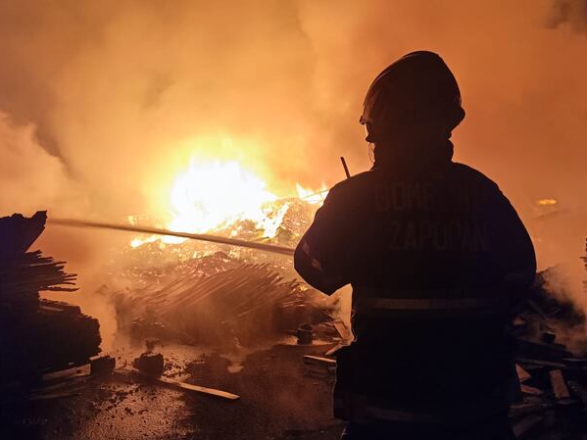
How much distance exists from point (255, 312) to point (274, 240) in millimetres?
6210

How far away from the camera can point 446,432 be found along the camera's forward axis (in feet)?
6.33

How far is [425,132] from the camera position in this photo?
2200 mm

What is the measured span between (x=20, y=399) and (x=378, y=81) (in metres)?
6.23

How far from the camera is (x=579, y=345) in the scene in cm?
800

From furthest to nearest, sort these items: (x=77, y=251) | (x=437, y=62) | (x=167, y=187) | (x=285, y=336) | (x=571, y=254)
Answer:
(x=167, y=187), (x=77, y=251), (x=571, y=254), (x=285, y=336), (x=437, y=62)

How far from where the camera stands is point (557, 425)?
540 cm

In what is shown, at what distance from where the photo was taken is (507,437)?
6.69ft

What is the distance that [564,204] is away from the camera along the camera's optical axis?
39.9 ft

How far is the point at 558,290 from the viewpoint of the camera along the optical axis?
8969 millimetres

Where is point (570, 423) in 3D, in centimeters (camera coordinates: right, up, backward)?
(340, -252, -546)

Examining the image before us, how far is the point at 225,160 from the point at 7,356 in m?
13.6

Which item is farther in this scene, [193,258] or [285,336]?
[193,258]

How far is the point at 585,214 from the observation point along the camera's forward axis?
457 inches

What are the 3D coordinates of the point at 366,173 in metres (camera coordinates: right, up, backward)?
(0.36, 0.23, -2.12)

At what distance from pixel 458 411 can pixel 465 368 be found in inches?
7.5

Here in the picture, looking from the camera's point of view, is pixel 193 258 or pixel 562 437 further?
pixel 193 258

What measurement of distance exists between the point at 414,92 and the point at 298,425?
14.2ft

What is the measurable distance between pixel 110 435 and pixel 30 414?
1.42 metres

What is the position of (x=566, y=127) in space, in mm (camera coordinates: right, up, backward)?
(7392, 2509, -12041)

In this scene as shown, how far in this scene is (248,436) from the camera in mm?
4866

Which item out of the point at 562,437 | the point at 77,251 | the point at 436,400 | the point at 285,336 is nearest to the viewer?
the point at 436,400

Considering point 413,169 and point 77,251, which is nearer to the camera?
point 413,169
